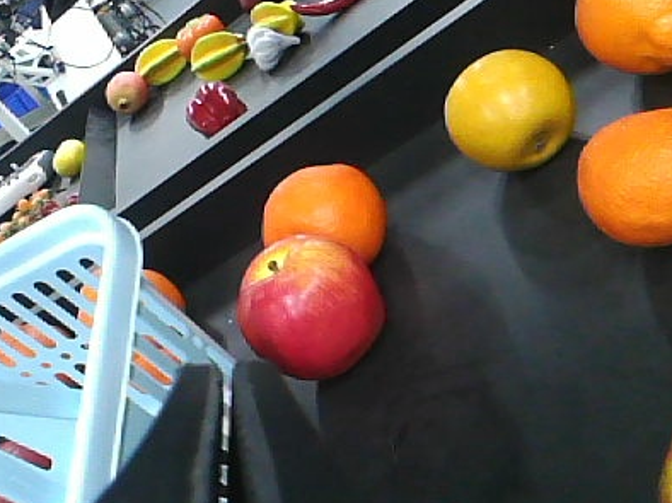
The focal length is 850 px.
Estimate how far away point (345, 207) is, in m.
0.60
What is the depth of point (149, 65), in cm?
148.7
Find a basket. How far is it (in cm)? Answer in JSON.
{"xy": [36, 333], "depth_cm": 47.3}
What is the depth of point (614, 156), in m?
0.44
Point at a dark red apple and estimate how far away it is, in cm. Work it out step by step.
Location: (312, 309)
Edges: (250, 264), (369, 346)
Span in the image = √((369 − 250)² + (346 − 264)²) = 145 px
Actual span ≈ 9.4 cm
Distance from the camera = focal length × actual span ÷ span in the image = 850 × 9.4 ÷ 145 = 55.1 cm
